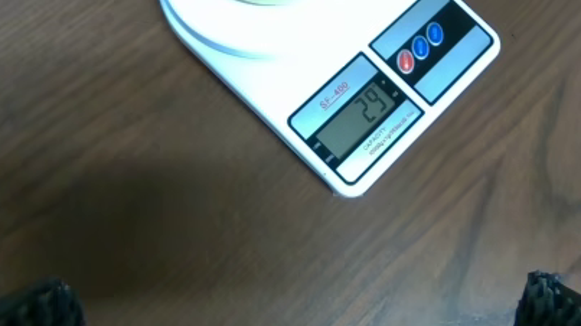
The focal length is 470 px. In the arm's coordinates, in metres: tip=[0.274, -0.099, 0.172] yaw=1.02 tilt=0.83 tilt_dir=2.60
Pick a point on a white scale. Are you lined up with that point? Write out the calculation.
White scale: at (351, 62)
Spot straight below the gripper: (299, 319)
Error right in the image ~ 0.031 m
Error up in the image ~ 0.149 m
Image right, in the arm's axes = (cos(yaw), sin(yaw)) = (cos(1.02), sin(1.02)) = (0.523, 0.852)
Image up, in the arm's axes = (-sin(yaw), cos(yaw)) = (-0.852, 0.523)
Move = error right * image right + error up * image up = 0.031 * (0.523, 0.852) + 0.149 * (-0.852, 0.523) = (-0.111, 0.104) m
Target = tip + move = (0.274, -0.099) + (-0.111, 0.104) = (0.163, 0.005) m
Distance to move = sqrt((-0.111)**2 + 0.104**2) = 0.152 m
Lined up (within 0.02 m)? 0.152 >= 0.02, so no
